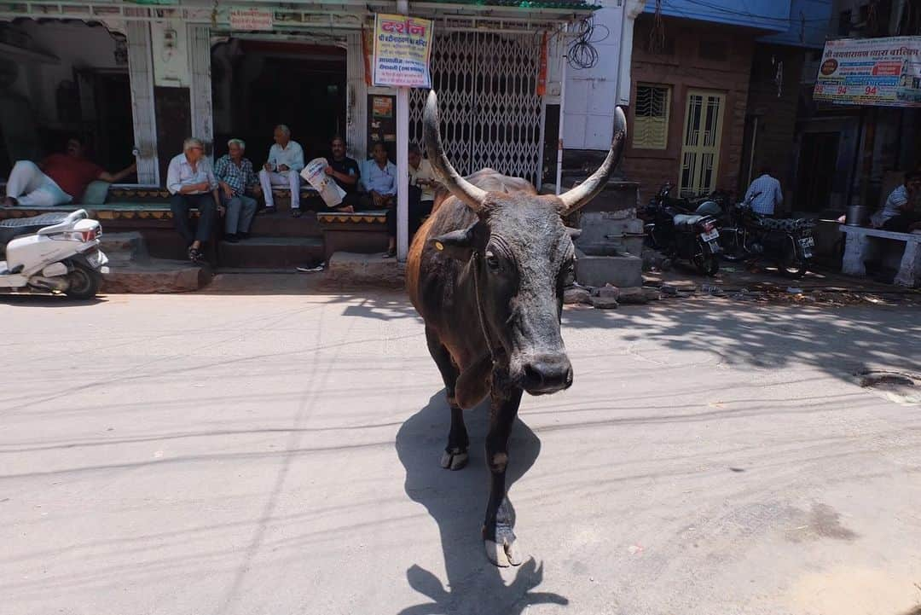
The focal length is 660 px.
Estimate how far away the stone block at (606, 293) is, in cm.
761.9
